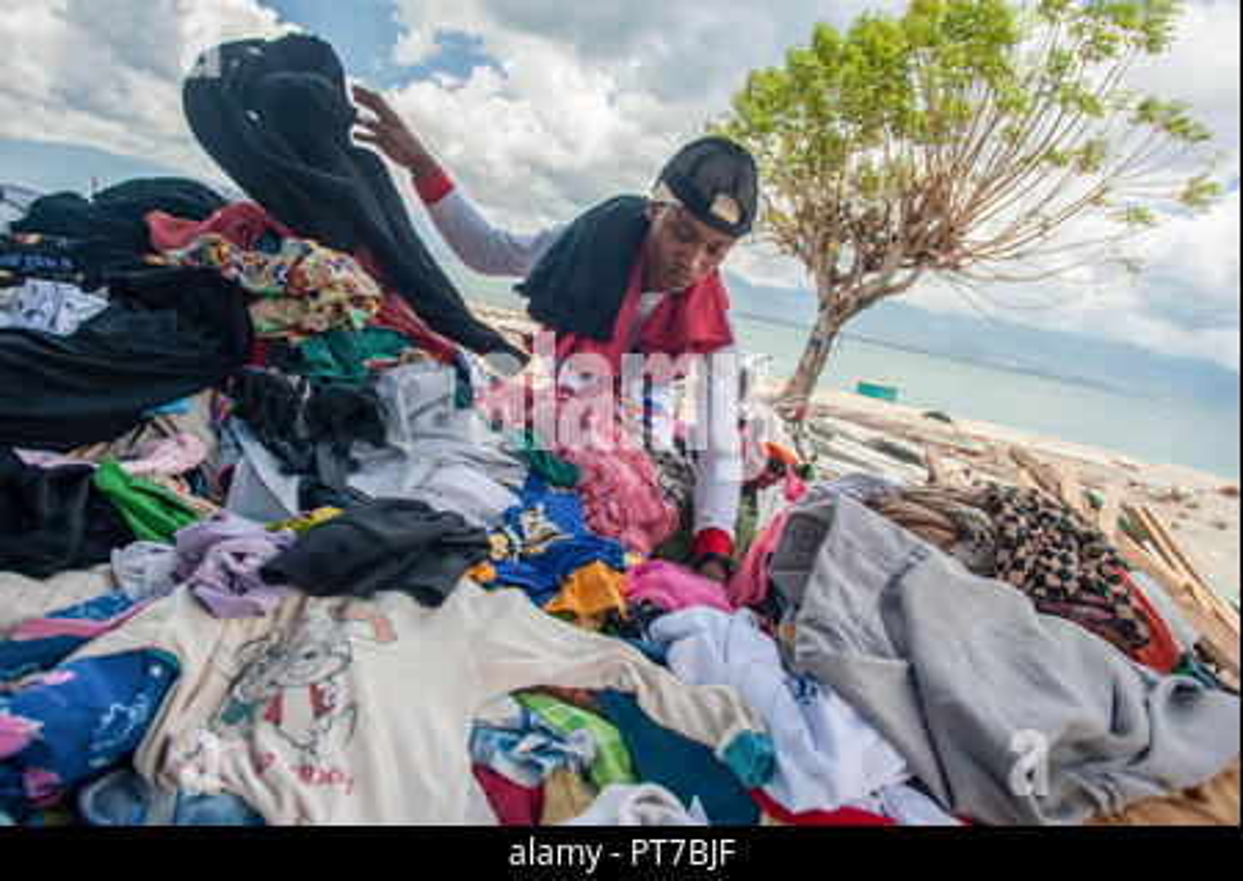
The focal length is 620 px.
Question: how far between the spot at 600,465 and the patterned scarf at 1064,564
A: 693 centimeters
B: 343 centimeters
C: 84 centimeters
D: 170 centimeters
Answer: C

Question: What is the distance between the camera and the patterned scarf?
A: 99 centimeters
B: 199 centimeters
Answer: A

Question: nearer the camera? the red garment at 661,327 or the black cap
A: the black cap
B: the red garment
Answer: A

